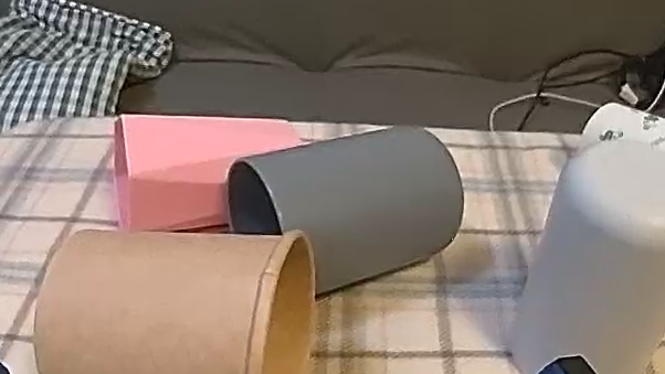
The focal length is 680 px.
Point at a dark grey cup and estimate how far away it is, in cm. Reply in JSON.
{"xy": [379, 201], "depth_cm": 30.5}
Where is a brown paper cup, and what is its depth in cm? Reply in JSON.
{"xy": [188, 335], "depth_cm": 21.1}
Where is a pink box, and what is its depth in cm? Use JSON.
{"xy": [170, 161], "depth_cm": 32.9}
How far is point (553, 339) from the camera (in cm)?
26.4
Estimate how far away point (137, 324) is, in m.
0.218
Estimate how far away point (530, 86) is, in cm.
96.4
